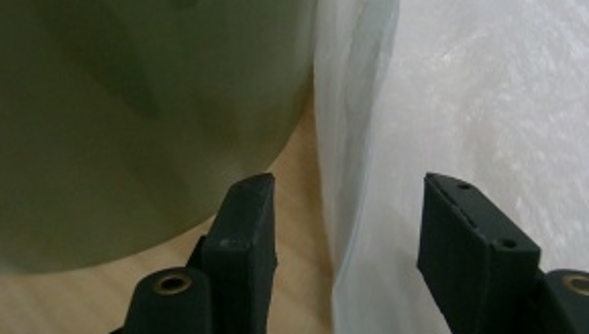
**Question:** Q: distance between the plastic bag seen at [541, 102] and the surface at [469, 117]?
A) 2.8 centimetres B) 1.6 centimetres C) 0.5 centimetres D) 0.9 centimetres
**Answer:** A

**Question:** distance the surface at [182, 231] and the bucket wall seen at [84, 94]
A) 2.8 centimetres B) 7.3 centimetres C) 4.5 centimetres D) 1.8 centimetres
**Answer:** C

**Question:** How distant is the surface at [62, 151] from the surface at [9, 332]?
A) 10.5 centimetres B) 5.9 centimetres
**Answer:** B

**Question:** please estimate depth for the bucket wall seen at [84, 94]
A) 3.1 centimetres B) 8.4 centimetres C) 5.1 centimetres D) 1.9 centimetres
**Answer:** B

